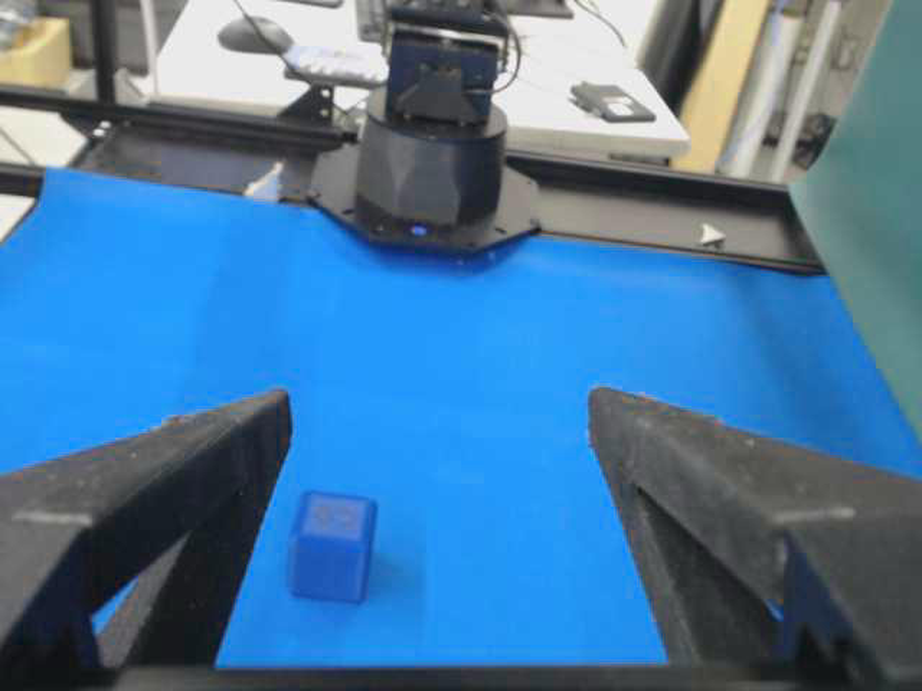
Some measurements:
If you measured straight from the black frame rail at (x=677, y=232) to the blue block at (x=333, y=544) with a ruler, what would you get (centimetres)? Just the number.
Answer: 53.8
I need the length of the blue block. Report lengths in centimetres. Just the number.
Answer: 5.5
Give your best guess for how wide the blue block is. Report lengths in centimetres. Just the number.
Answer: 3.8
